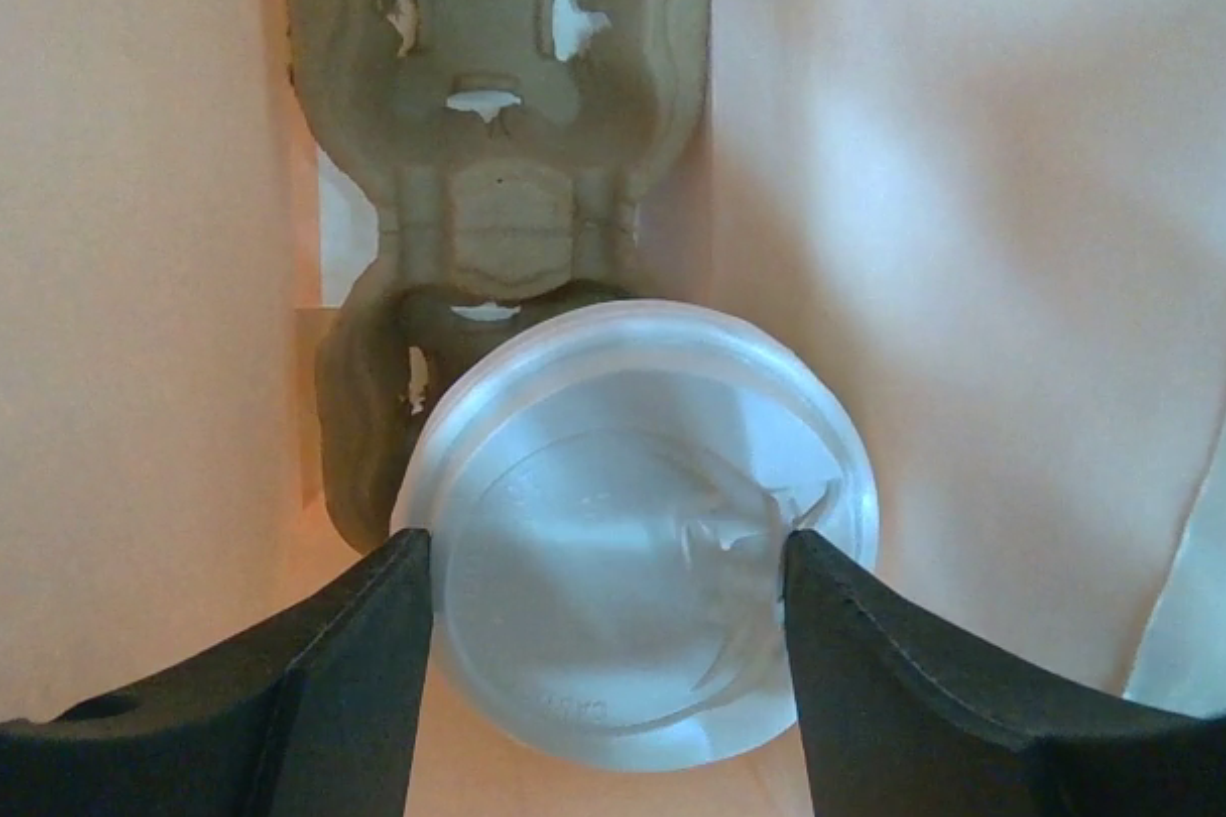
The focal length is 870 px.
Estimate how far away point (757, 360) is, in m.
0.13
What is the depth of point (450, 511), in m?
0.14
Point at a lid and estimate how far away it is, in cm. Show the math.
Position in the image: (640, 442)
Edge pixels: (523, 741), (737, 320)
Span in pixels = sqrt((737 - 523)**2 + (741 - 320)**2) = 472 px
Actual span ~ 7.9 cm
Distance = focal length * actual span / span in pixels = 870 * 7.9 / 472 = 14.6 cm
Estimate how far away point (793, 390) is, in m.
0.14
